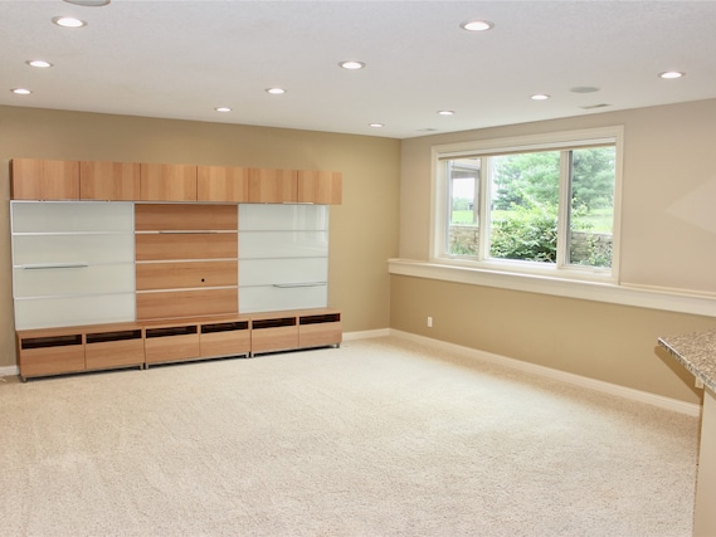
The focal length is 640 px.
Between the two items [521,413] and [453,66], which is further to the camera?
[521,413]

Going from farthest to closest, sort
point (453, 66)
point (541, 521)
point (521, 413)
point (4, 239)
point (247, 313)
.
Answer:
point (247, 313) > point (4, 239) > point (521, 413) > point (453, 66) > point (541, 521)

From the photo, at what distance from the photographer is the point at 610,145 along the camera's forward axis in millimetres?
5480

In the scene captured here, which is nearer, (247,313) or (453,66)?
(453,66)

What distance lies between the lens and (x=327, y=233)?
23.8 ft

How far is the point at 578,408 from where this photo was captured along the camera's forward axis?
4.99 meters

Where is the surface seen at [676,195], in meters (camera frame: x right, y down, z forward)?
(2.48, -0.57, 4.95)

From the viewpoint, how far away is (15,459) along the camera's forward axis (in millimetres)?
3917

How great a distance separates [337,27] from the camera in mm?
3056

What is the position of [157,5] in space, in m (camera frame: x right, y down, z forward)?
(-0.87, -1.14, 2.82)

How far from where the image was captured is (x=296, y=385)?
5.57 m

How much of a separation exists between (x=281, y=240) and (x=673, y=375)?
4.05 meters

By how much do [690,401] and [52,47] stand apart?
4914 millimetres

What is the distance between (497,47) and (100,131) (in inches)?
162

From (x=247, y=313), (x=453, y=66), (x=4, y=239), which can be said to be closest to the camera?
(x=453, y=66)

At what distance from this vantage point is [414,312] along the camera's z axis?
7510mm

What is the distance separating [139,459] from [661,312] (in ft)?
12.9

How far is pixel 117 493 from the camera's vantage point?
347cm

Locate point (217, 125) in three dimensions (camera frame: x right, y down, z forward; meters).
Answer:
(-1.43, -1.46, 6.57)

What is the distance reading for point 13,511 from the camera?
3263 millimetres

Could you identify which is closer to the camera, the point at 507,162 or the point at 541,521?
the point at 541,521

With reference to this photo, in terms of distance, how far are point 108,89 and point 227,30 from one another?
2.04 meters

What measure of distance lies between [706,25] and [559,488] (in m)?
2.47
